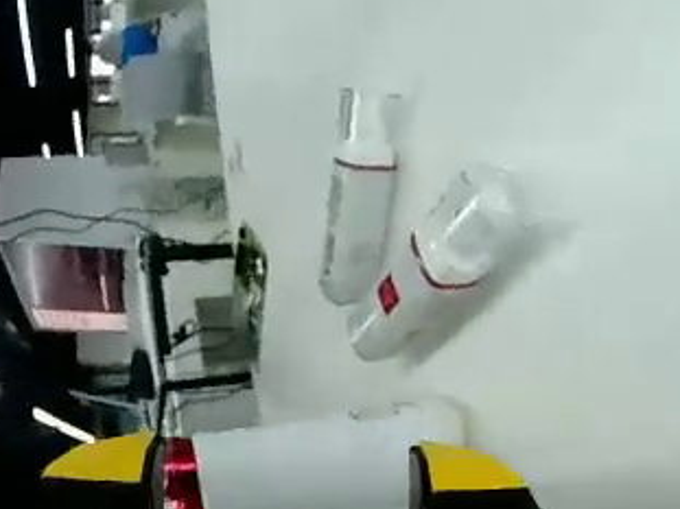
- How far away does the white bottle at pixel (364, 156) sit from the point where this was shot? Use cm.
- 23.1cm
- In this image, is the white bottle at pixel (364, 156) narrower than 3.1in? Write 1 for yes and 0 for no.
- 1
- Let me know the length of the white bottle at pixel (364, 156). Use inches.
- 4.6in
